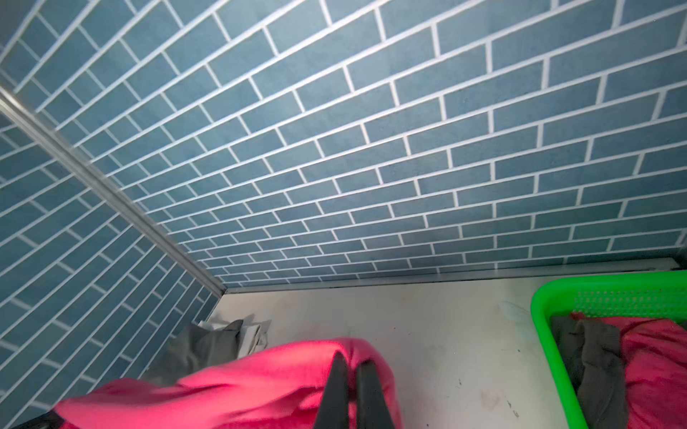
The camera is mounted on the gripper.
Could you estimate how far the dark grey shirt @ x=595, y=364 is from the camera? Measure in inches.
12.3 inches
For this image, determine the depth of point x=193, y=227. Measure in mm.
724 millimetres
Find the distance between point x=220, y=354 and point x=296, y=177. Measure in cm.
47.2 centimetres
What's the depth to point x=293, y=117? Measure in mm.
433 millimetres
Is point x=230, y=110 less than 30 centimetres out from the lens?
no
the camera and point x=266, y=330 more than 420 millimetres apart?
yes
